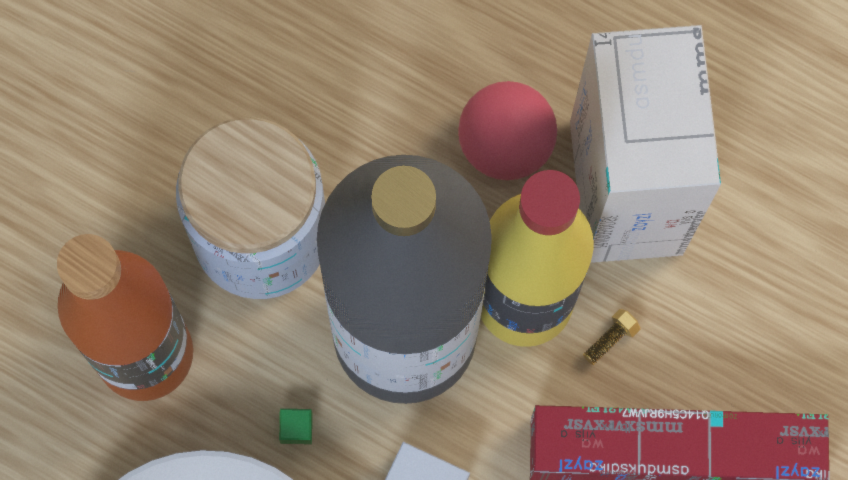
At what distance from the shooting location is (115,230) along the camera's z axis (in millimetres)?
1272

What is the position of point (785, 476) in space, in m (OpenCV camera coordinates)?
(0.209, 0.137, 1.190)

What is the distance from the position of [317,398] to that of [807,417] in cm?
29.3

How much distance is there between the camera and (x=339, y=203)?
101.9cm

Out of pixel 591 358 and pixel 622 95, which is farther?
pixel 591 358

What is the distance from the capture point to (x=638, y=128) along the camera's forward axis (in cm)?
112.1

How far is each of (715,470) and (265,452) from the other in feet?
0.882

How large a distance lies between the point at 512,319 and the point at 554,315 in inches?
1.01

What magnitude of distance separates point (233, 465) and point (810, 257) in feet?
1.239

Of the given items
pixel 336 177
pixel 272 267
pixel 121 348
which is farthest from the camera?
pixel 336 177

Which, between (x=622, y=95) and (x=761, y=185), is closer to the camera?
(x=622, y=95)

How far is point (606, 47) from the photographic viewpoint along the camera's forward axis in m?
1.132

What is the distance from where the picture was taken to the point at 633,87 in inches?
44.36

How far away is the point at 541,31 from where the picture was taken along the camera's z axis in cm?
130.6

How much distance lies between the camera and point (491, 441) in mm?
1241

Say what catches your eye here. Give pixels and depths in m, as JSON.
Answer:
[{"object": "cube", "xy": [295, 426], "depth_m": 1.224}, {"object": "bottle", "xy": [536, 261], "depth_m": 1.094}]

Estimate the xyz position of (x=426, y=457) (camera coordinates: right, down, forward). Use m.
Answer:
(0.001, 0.127, 1.200)

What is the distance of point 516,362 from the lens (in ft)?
4.112
